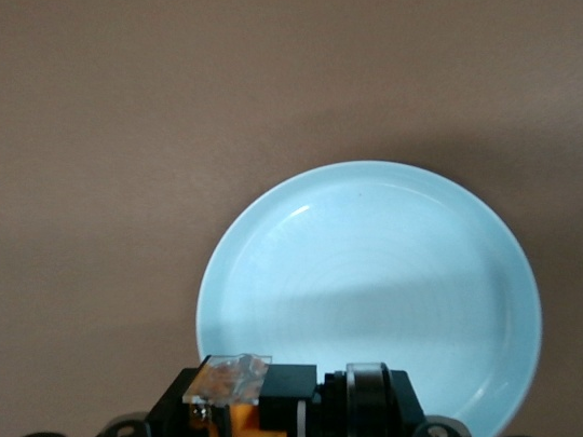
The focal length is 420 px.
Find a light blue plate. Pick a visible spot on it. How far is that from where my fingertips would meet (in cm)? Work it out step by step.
Where the fingertips would meet: at (293, 401), depth ≈ 16.4 cm
Light blue plate: at (365, 260), depth ≈ 23.3 cm
Forward = object depth − fingertip depth = 23.3 − 16.4 = 6.9 cm
Right of the fingertips ≈ 3.6 cm
Down from the fingertips ≈ -5.3 cm
Straight-line distance = √(forward² + right² + down²) = √(6.9² + 3.6² + (-5.3)²) = 9.4 cm
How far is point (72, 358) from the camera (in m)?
0.26
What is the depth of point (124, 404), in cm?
26.4
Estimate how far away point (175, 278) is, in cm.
24.9
